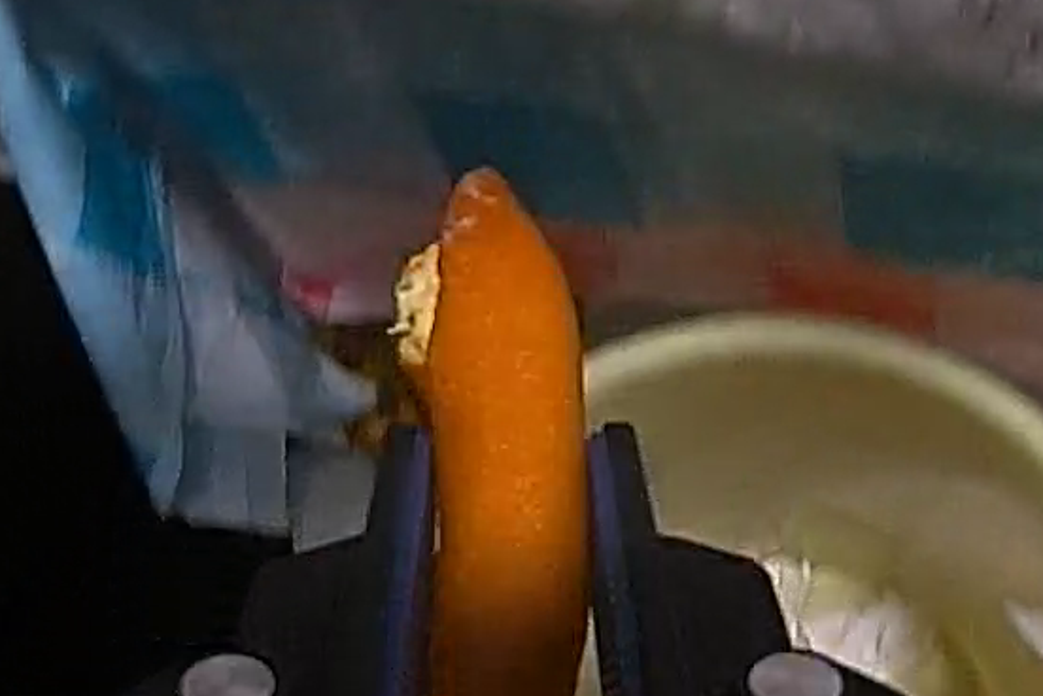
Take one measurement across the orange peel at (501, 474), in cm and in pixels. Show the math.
Real span ≈ 1.5 cm
Opposite edges: (434, 478), (589, 471)
Span in the image = sqrt((589 - 434)^2 + (478 - 471)^2) = 155 px
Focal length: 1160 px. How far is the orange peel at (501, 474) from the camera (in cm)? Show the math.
Depth = focal length * real span / span in the image = 1160 * 1.5 / 155 = 11.2 cm
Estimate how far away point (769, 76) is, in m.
0.230
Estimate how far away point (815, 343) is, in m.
0.302
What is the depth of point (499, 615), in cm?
10.1
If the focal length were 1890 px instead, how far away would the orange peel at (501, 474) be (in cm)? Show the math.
Depth = focal length * real span / span in the image = 1890 * 1.5 / 155 = 18.3 cm
